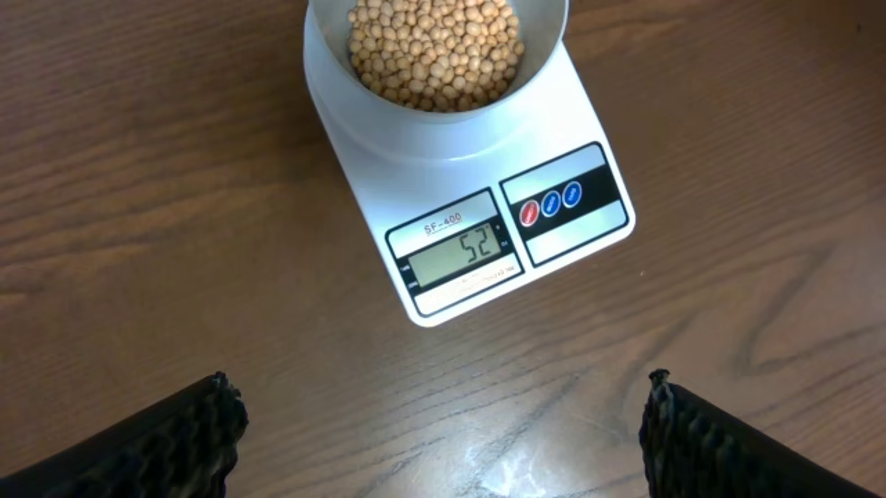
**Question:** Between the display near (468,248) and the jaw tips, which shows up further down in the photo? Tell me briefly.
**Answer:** In the photo, the jaw tips appear further down.

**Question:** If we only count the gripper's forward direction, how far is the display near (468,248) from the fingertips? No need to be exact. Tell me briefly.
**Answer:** 166 mm or so.

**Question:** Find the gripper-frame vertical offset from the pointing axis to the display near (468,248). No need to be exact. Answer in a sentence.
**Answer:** The gripper should go 43 mm down.

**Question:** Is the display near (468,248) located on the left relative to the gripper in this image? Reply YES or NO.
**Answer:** NO

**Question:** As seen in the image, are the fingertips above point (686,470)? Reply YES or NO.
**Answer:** YES.

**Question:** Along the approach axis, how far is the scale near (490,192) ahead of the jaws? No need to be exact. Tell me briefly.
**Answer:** The scale near (490,192): 181 mm.

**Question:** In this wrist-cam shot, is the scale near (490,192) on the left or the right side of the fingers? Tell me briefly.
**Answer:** Right for the scale near (490,192).

